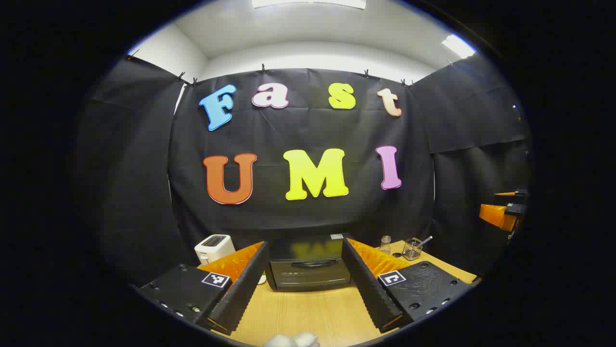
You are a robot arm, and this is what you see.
Q: Estimate depth: the surface at (275, 277). Answer in inches. Round it. Leave out the unit.
A: 15
Q: Quick check: how far is the surface at (291, 138) from the surface at (317, 285)? Answer in inches. Round it. Leave out the unit.
A: 30
Q: Of the surface at (383, 274) and the surface at (317, 285), which sits deeper in the scene?
A: surface at (317, 285)
Q: Need depth of the surface at (249, 173) from the camera. Answer in inches. Round it. Leave out the unit.
A: 29
Q: Which is the more distant of the surface at (291, 138) and the surface at (290, 274)?
A: surface at (291, 138)
Q: Give me the direct distance from the surface at (383, 274) to the surface at (275, 277). Answer in inches. Round it. Leave out the unit.
A: 17
Q: Q: distance between the surface at (249, 173) and the surface at (290, 274)? Answer in inches. Round it. Leave out the unit.
A: 22
